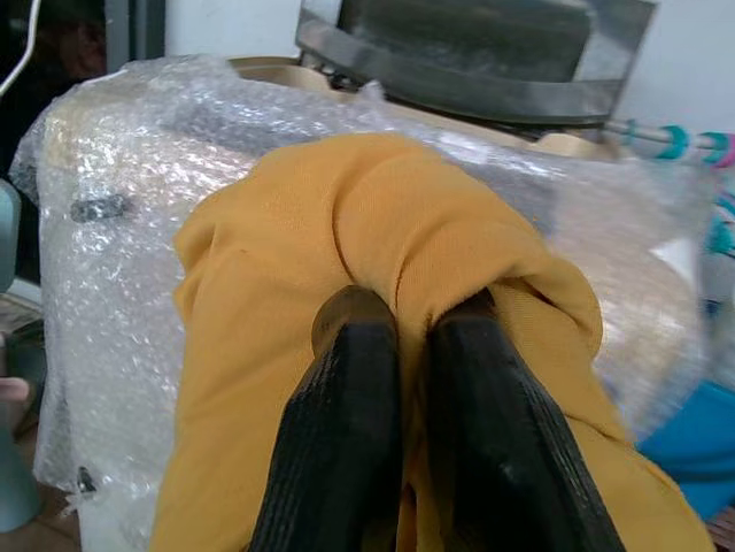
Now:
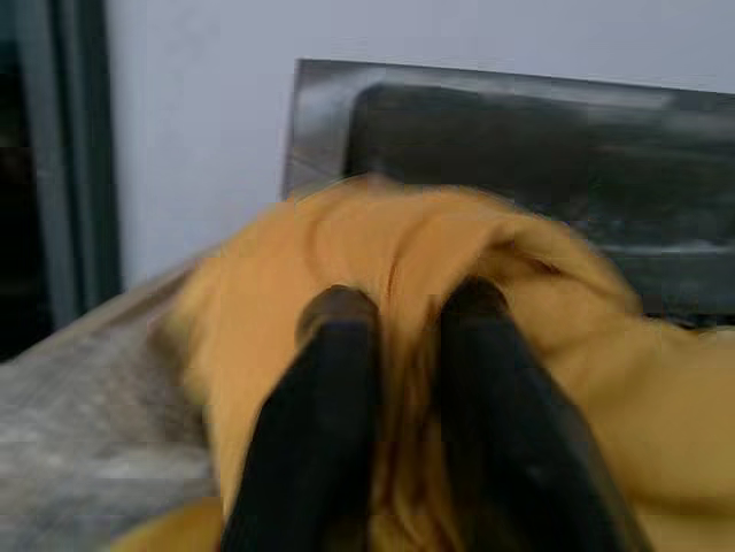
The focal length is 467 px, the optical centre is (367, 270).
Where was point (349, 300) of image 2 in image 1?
on the gripper
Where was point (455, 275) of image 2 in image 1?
moved
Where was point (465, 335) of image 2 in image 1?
on the gripper
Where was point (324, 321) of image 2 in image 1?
on the gripper
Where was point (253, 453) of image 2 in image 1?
on the gripper
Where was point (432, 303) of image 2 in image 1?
moved
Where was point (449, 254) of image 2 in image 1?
moved
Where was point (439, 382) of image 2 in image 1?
on the gripper
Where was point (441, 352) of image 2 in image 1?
on the gripper
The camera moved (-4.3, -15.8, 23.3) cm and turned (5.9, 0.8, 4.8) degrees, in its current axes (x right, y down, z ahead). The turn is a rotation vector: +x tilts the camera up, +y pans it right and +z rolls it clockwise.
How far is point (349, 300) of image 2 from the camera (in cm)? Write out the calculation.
In image 1: it moves with the camera, so can't triangulate
Depth ≈ 8.2 cm
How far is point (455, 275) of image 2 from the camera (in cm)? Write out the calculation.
In image 1: it moved, so can't triangulate
Depth ≈ 8.2 cm
